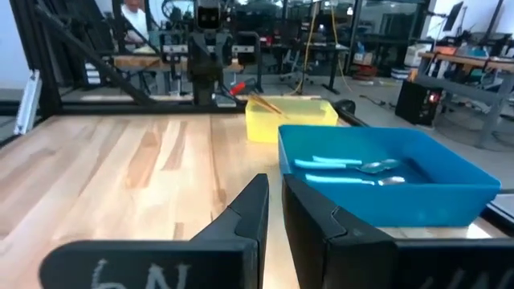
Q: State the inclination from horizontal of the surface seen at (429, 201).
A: About 84 deg.
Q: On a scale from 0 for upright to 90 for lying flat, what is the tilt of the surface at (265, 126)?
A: About 0 deg.
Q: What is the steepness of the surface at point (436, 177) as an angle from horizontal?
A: About 70 deg.
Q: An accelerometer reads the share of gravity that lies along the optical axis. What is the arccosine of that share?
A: About 64 deg.
